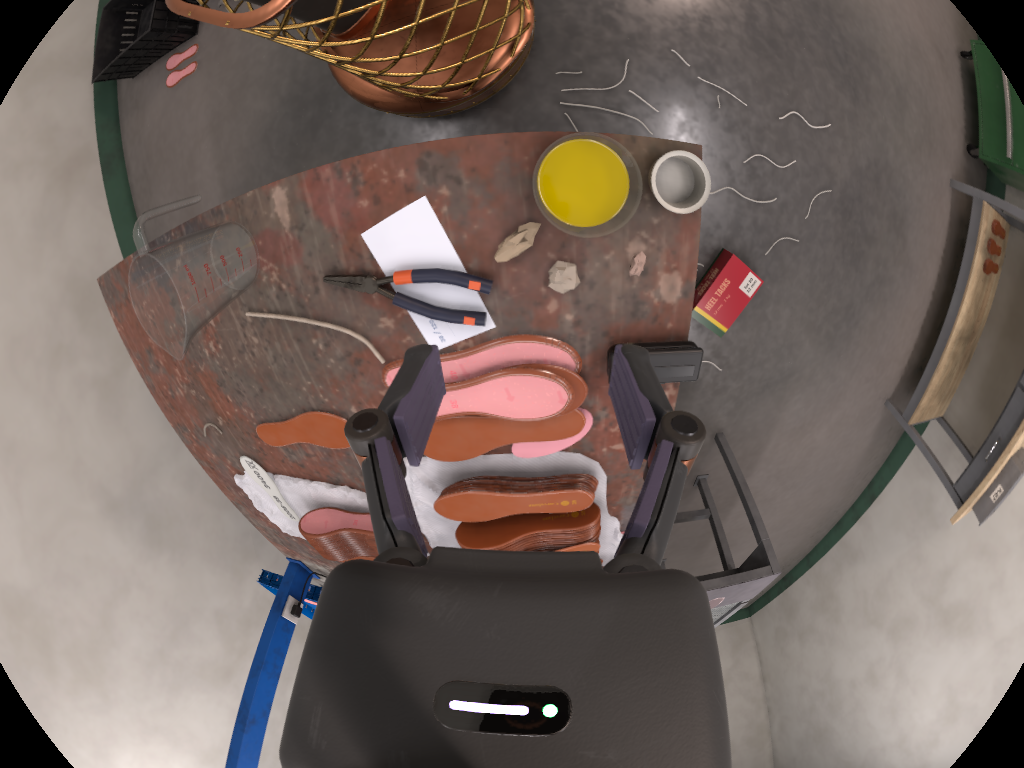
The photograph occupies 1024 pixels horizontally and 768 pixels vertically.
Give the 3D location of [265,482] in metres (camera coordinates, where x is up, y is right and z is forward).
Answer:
(-0.224, -0.561, 0.641)

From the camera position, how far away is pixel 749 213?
0.89m

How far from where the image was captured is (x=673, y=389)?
0.43m

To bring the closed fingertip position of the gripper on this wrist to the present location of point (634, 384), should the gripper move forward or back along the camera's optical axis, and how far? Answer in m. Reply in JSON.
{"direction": "back", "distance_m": 0.023}

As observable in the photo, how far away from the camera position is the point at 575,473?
53.4 cm

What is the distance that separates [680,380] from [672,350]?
1.72 inches

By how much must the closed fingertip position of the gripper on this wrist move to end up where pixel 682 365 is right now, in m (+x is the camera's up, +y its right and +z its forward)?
(0.021, 0.193, 0.239)

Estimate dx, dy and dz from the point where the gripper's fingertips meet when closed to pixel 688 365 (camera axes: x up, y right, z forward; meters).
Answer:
(0.021, 0.200, 0.238)

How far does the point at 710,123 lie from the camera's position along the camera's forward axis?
0.73 metres

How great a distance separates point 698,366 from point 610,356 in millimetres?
111

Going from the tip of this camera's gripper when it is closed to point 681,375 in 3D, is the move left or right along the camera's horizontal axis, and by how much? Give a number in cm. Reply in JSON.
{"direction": "right", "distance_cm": 19.5}

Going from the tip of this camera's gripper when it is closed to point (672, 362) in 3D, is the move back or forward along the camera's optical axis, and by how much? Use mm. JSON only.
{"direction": "forward", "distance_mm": 238}

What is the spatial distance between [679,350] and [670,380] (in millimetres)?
40

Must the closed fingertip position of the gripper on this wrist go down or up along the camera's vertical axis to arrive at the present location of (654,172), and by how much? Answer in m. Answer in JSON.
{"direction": "up", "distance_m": 0.190}

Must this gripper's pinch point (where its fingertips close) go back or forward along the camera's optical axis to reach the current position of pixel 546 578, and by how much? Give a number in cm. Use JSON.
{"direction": "back", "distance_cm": 8.3}

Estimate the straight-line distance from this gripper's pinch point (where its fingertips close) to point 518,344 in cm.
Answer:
26.7

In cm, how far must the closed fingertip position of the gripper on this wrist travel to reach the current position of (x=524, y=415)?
31.0

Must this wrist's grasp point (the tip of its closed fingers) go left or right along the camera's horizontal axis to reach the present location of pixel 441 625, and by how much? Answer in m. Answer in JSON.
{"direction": "left", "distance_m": 0.016}

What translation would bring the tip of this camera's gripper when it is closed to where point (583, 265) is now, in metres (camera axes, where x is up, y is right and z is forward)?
(0.122, 0.069, 0.208)

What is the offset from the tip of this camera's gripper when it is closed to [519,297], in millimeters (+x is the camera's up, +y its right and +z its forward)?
(92, 3, 235)
